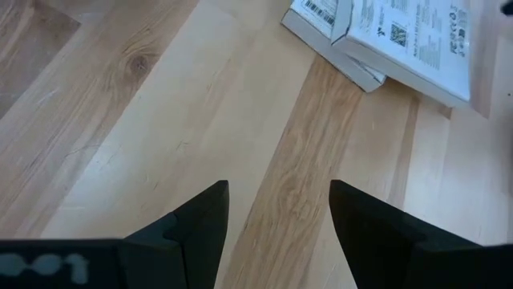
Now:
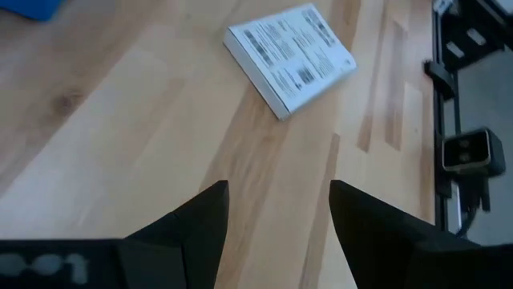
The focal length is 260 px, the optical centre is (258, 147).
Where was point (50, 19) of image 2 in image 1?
out of view
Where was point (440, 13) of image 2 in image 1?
out of view
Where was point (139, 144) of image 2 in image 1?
[213, 106]
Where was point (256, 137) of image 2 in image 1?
[330, 100]
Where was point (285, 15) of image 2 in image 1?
out of view
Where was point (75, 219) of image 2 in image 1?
[159, 179]
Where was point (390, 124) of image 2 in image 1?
[478, 86]
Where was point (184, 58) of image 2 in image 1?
[253, 12]
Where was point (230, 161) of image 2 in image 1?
[304, 125]
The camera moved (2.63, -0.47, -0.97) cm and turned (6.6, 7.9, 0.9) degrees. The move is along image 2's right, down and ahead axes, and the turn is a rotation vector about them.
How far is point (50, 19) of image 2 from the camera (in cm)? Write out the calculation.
Same point in image 1: out of view, so can't triangulate
Estimated depth ≈ 16.4 cm
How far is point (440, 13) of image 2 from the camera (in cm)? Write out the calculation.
Same point in image 1: out of view, so can't triangulate
Estimated depth ≈ 45.6 cm
